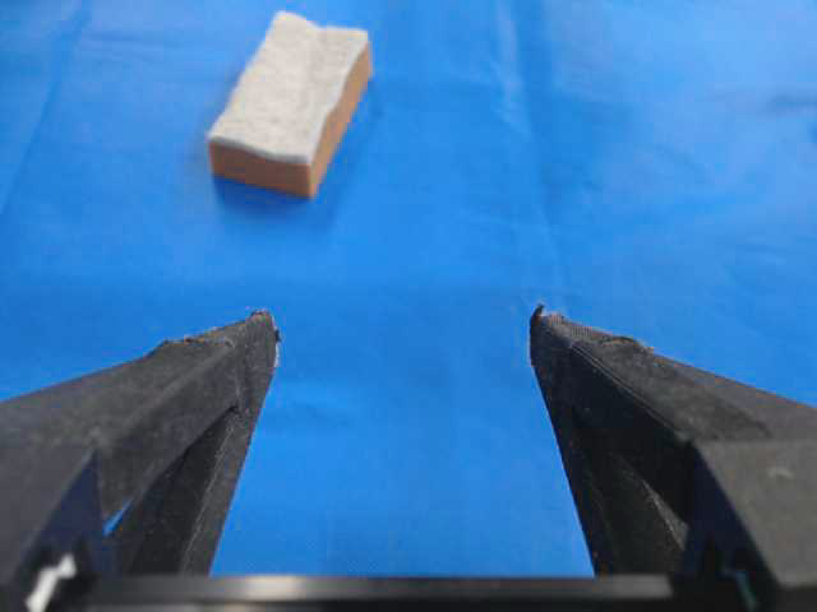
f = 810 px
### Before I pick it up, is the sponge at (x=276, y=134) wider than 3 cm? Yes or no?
yes

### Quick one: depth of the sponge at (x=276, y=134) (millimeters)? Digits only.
403

